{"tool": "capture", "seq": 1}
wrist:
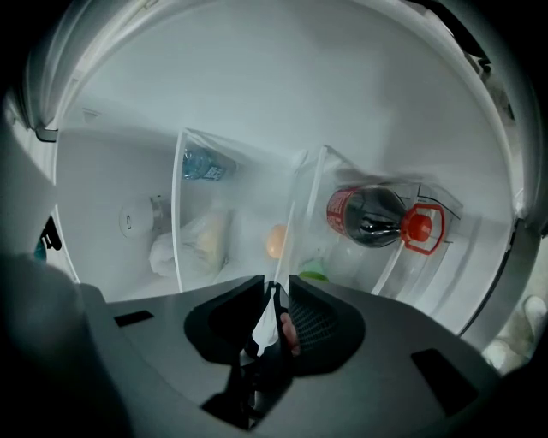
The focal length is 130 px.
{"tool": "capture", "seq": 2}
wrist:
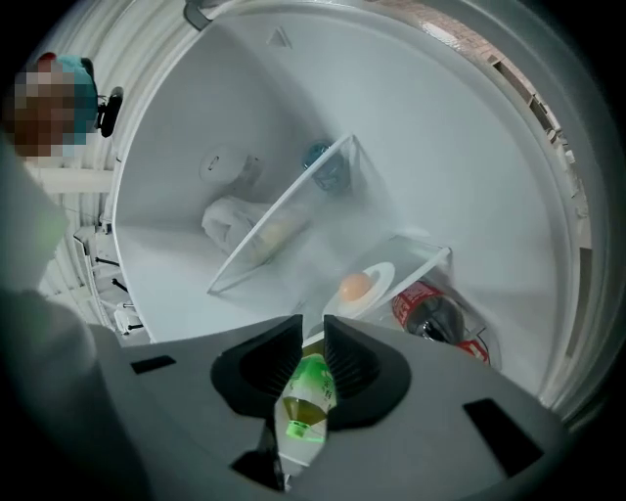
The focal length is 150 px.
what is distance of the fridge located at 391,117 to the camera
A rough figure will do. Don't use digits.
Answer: nine centimetres
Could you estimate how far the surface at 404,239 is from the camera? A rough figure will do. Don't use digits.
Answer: thirty-two centimetres
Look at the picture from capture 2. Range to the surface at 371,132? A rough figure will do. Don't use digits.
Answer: thirteen centimetres
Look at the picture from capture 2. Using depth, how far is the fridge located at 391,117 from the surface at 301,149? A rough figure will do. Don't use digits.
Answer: thirty-seven centimetres
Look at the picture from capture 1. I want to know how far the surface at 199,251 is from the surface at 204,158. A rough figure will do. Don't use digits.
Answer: twenty-eight centimetres
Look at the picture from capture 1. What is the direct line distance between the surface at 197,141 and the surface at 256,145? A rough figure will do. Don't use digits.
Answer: eleven centimetres
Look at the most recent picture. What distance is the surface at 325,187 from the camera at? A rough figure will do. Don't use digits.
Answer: thirty-three centimetres
